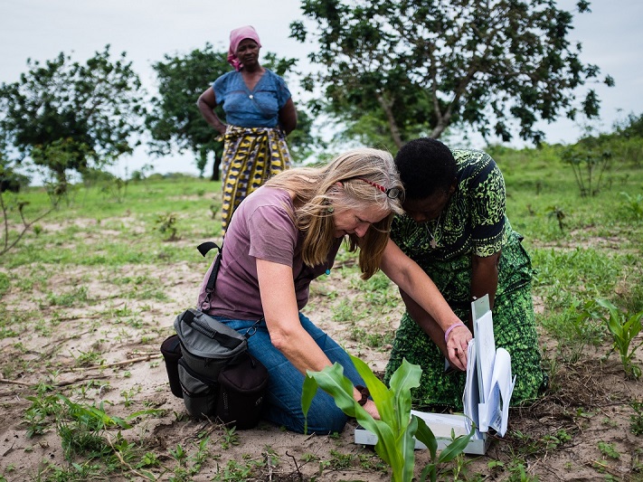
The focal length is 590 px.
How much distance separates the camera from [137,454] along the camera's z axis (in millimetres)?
2305

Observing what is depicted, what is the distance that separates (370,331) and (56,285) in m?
3.16

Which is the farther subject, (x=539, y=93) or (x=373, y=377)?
(x=539, y=93)

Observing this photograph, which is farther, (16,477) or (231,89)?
(231,89)

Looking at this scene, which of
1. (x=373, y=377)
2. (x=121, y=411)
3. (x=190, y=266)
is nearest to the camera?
(x=373, y=377)

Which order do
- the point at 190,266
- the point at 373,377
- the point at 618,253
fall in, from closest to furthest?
1. the point at 373,377
2. the point at 618,253
3. the point at 190,266

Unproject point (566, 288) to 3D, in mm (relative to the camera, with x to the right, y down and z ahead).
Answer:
(1656, 318, 3974)

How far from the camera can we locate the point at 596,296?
12.3 ft

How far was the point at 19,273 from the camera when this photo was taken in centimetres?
577

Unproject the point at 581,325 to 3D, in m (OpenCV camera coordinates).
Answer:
(1.38, 0.45, 3.11)

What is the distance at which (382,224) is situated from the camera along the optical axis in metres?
2.44

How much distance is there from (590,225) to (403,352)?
433 centimetres

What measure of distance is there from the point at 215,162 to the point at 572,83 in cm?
1803

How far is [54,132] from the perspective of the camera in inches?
1066

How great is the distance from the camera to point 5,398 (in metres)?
2.92

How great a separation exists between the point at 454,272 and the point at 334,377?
1.10 metres

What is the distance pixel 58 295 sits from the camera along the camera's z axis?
16.1 ft

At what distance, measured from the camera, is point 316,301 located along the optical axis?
4.43 m

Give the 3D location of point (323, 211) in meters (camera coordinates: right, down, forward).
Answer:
(0.01, -0.12, 2.31)

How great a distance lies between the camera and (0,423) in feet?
8.59

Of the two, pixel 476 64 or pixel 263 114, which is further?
pixel 476 64

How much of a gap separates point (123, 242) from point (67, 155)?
15.2 feet

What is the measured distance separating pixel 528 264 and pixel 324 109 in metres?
12.3
